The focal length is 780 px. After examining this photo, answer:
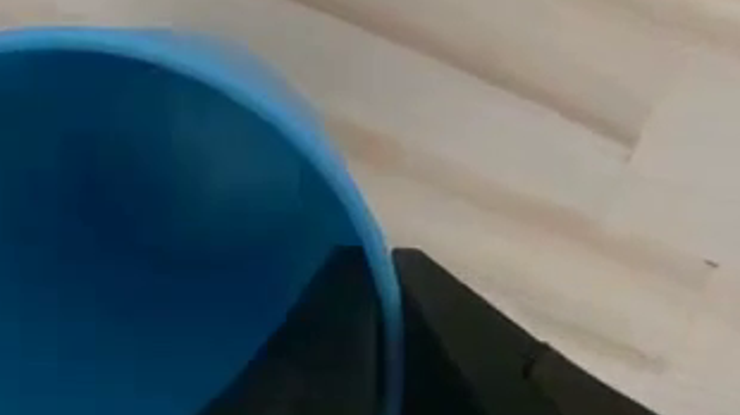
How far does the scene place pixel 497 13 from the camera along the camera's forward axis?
0.194 m

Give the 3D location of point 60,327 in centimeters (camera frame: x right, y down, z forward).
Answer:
(-5.6, 2.2, 13.9)

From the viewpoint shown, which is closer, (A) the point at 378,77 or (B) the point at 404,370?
(B) the point at 404,370

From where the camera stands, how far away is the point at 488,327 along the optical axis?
81 mm

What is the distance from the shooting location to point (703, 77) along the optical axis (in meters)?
0.204

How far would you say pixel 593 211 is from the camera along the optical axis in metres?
0.212

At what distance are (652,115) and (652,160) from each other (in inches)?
0.48

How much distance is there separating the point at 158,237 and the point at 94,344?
0.106 ft

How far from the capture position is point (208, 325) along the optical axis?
158 millimetres

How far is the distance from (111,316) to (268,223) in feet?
0.128

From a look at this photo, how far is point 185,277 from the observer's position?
167mm

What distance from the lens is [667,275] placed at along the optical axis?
21.9 cm

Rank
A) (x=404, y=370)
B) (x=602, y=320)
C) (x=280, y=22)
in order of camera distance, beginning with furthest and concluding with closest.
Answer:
(x=602, y=320) → (x=280, y=22) → (x=404, y=370)

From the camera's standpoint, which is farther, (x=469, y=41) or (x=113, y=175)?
(x=469, y=41)

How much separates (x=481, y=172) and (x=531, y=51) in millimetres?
34

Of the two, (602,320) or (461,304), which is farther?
(602,320)

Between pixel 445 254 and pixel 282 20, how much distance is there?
2.95 inches

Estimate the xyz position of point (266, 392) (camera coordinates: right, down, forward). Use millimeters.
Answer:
(-9, 16, 67)

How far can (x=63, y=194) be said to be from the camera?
0.492ft

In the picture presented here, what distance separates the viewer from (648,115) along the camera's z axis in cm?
20.6

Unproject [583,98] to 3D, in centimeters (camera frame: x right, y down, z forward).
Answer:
(5.5, -2.8, 20.3)

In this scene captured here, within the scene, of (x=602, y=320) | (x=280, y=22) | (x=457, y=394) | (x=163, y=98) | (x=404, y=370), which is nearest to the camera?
(x=457, y=394)

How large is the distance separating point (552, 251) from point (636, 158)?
0.108 ft
